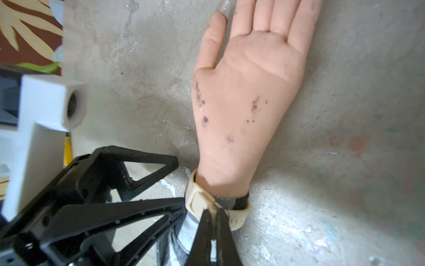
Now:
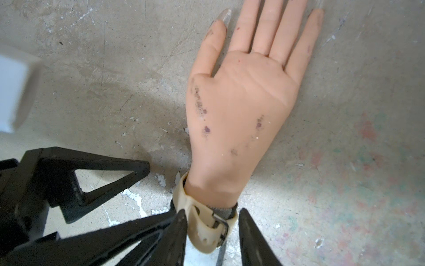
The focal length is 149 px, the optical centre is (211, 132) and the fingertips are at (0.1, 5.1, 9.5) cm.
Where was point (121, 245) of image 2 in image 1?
[130, 216]
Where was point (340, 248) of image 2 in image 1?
out of view
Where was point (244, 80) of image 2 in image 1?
[241, 63]
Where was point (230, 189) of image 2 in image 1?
[231, 178]
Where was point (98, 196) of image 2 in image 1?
[141, 183]
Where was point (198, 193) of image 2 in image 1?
[203, 181]
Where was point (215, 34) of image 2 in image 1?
[212, 26]
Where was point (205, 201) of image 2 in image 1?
[208, 189]
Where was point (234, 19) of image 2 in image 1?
[234, 5]
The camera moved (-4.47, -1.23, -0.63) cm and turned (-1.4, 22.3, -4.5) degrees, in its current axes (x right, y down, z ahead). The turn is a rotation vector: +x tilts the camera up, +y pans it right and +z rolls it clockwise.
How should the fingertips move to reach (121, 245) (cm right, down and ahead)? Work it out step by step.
Same point in image 1: (130, 216)
Lens distortion: small
Corrected for the turn = (130, 216) rotated by (1.4, -22.3, 4.5) degrees = (20, 232)
Shift in x = 20 - 121 = -101 px
Pixels from centre = 20 - 211 = -191 px
Depth = (focal length * move right - pixels from centre * move ahead) / shift = (149 * (-4.47) - (-191) * (-0.63)) / (-101) = (-666.03 - 120.33) / (-101) = -786.36 / (-101) = 7.8 cm
Right of the camera: about -4.7 cm
Down from the camera: about 5.5 cm
From the fingertips = (right, down, depth) - fingertips = (-4.7, 5.5, 7.8) - (0.1, 5.1, 9.5) = (-4.8, 0.4, -1.7) cm
Between the fingers? maybe
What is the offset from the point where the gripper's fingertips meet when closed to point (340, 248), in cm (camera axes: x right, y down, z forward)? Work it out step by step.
Same point in image 1: out of view, so can't triangulate
Estimated depth: about 13.7 cm
Right of the camera: about 11.9 cm
Down from the camera: about 9.9 cm
From the fingertips = (right, down, depth) - fingertips = (11.9, 9.9, 13.7) - (0.1, 5.1, 9.5) = (11.8, 4.8, 4.2) cm
Between the fingers? no
